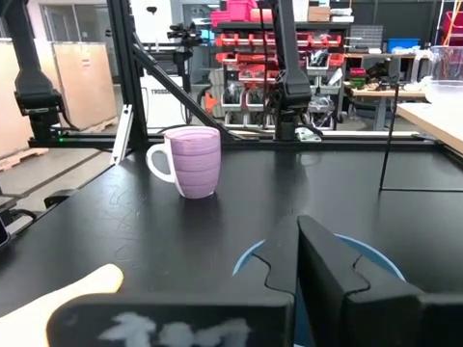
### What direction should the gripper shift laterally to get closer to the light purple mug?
Left.

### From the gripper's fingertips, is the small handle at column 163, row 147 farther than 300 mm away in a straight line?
Yes.

